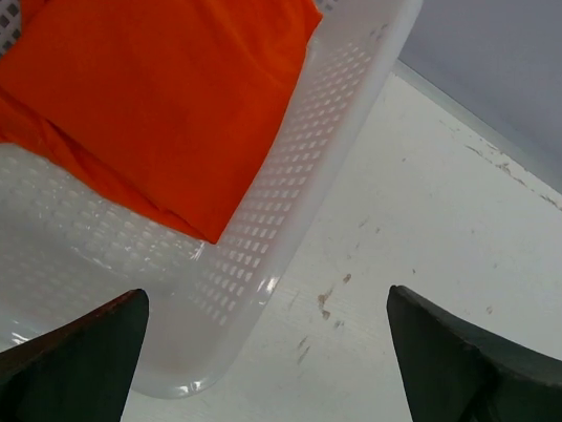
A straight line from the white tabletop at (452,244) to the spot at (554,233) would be 5.4 inches long.
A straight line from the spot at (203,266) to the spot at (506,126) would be 13.5 inches long.
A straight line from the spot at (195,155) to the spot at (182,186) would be 1.0 inches long.
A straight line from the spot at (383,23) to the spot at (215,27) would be 5.0 inches long.
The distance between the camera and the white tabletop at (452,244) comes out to 16.0 inches.
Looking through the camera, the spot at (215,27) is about 12.6 inches away.
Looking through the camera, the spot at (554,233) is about 17.5 inches away.
